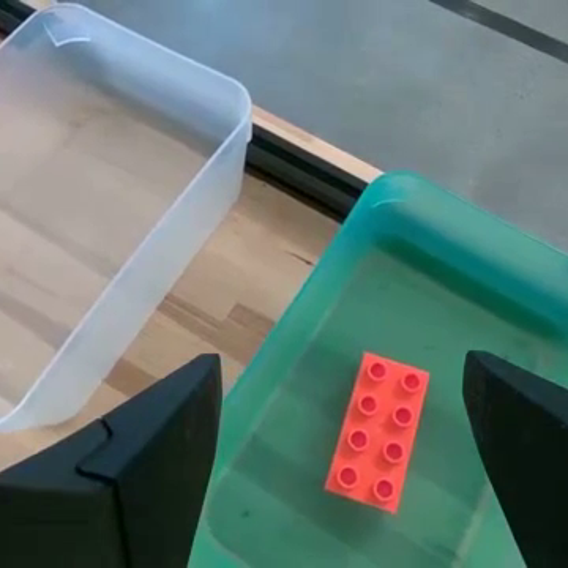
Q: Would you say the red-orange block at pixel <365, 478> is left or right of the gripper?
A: Right.
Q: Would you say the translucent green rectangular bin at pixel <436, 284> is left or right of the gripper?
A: Right.
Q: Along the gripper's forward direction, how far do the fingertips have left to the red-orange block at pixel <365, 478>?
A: 0.082 metres.
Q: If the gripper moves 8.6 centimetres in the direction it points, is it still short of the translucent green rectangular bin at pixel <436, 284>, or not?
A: Yes.
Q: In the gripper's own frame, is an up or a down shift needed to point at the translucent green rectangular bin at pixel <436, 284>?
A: Down.
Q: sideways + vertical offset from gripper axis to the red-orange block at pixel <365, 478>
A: Right: 0.018 metres and down: 0.101 metres.
